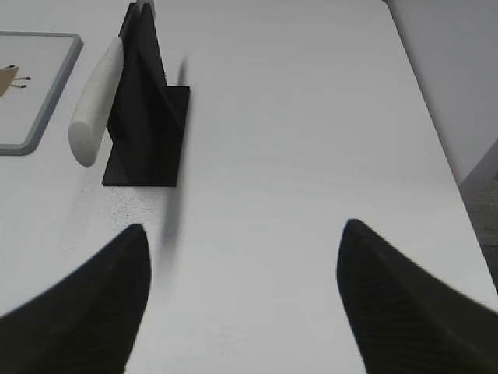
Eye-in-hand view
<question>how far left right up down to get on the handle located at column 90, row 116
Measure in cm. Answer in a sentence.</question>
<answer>10.3 centimeters left and 0.0 centimeters up should do it.</answer>
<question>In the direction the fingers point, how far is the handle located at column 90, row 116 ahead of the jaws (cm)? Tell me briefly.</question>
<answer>15.6 centimeters forward.</answer>
